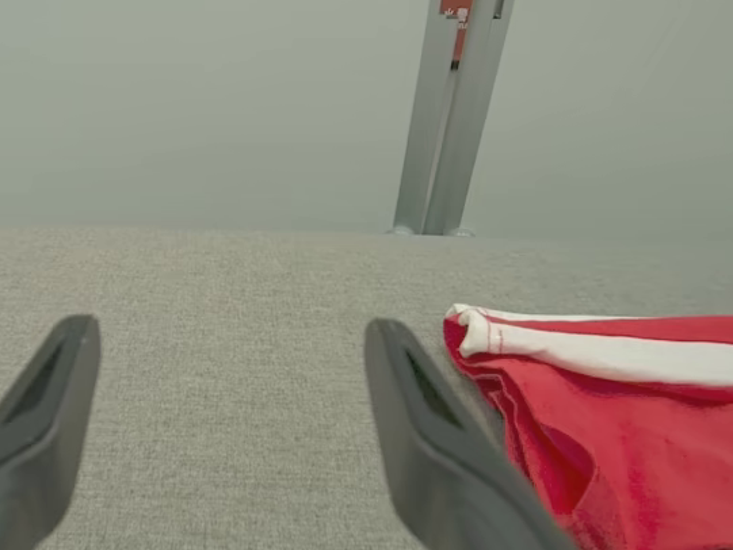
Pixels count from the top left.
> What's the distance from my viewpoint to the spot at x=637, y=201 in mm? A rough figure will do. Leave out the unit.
827
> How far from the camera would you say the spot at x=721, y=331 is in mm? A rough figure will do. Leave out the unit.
338
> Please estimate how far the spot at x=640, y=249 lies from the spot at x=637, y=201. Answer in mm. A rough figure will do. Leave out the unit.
356
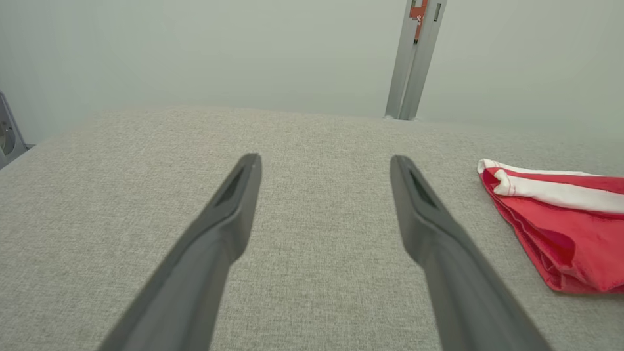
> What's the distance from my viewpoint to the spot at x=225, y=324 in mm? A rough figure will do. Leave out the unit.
204
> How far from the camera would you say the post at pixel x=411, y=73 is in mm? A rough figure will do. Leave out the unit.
712
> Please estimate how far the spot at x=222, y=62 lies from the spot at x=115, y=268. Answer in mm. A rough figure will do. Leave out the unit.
582
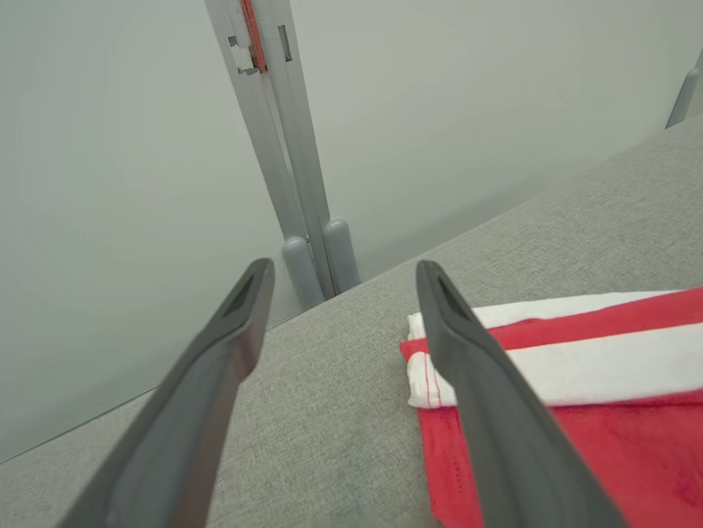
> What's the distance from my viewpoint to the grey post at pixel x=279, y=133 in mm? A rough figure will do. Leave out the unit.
418
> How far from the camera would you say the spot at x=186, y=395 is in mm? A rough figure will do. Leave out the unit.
64
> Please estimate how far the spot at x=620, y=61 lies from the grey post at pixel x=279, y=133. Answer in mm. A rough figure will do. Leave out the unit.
621
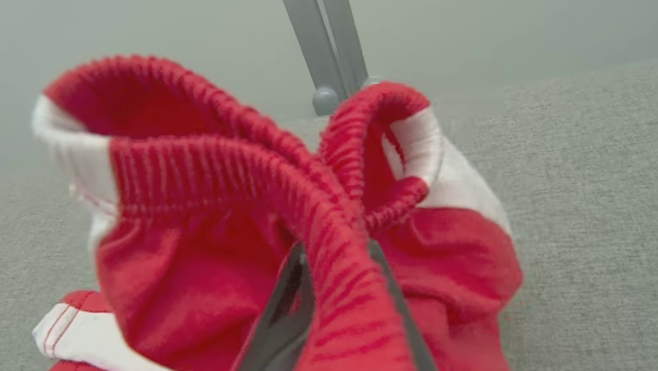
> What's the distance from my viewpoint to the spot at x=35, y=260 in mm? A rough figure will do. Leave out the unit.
321
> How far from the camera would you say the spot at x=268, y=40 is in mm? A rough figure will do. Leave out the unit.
634
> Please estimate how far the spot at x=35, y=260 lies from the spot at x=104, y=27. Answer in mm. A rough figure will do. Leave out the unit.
441
